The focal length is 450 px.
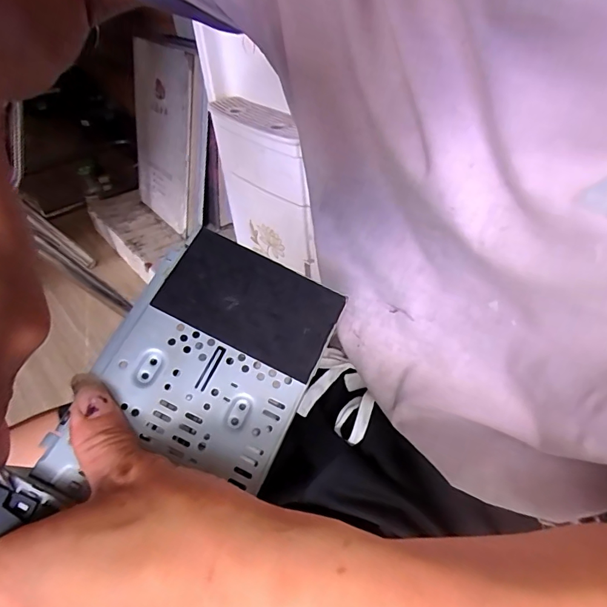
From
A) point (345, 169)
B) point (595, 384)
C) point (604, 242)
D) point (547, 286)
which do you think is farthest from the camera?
point (345, 169)

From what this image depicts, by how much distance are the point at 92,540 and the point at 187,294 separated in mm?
132

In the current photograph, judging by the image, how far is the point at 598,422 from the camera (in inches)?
8.21

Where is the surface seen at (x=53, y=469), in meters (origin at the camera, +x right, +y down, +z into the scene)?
(-0.114, 0.076, 0.204)

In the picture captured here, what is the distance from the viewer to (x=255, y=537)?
5.30 inches

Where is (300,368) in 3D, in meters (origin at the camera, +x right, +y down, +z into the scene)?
(-0.001, 0.034, 0.235)

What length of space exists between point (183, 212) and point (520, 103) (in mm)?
997

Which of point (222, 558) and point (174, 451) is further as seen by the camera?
point (174, 451)

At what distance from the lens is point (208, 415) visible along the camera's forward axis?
222mm

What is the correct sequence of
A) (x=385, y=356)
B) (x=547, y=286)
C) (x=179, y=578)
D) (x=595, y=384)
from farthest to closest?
(x=385, y=356), (x=595, y=384), (x=547, y=286), (x=179, y=578)

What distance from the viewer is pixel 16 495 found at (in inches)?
7.35

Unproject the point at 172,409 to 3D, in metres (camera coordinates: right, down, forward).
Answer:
(-0.064, 0.052, 0.220)

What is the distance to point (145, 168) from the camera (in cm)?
117.1

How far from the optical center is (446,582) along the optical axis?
0.436 feet

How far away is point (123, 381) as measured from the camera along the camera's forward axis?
0.22 metres

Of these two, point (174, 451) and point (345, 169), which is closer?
point (174, 451)

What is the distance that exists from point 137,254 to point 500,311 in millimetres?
942

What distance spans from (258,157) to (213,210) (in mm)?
497

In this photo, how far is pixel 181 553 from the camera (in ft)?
0.43

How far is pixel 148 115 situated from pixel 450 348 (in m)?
1.05

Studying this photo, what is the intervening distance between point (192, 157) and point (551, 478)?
95.9 centimetres

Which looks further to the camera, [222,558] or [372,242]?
[372,242]

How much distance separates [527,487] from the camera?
259 millimetres
